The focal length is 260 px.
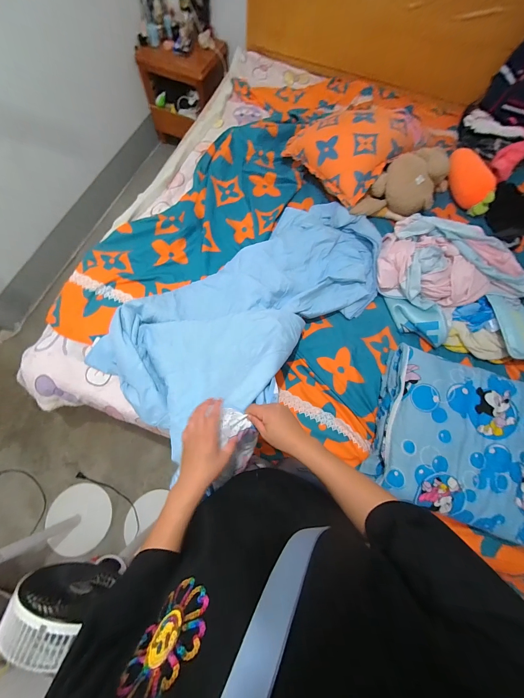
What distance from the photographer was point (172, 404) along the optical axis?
82.5cm

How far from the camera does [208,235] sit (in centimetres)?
110.6

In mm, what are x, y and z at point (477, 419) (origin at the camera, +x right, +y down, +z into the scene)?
(631, 207, 764)

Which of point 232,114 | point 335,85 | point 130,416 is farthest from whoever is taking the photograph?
point 335,85

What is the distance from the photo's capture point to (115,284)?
101.2 centimetres

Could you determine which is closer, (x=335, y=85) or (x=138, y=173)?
(x=335, y=85)

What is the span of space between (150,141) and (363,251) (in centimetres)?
193.5

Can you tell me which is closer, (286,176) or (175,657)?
(175,657)

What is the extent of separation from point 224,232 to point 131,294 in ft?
1.535

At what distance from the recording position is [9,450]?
135.9cm

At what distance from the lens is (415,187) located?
3.437ft

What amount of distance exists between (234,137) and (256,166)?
0.174 m

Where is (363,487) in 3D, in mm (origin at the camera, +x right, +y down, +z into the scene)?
(160, 218, 410)

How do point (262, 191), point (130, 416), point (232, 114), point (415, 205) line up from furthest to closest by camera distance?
point (232, 114), point (262, 191), point (415, 205), point (130, 416)

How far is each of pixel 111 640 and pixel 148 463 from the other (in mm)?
1150

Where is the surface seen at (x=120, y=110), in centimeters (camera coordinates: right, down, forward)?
(-92.0, -155.7, 170.1)

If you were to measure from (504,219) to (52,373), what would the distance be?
208.4 centimetres

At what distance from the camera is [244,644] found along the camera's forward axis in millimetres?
206

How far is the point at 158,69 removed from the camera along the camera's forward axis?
5.538 feet

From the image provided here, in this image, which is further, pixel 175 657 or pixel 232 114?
pixel 232 114

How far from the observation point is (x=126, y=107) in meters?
1.727

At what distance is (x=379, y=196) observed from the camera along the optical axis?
3.717ft

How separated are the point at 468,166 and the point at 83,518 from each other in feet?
7.867
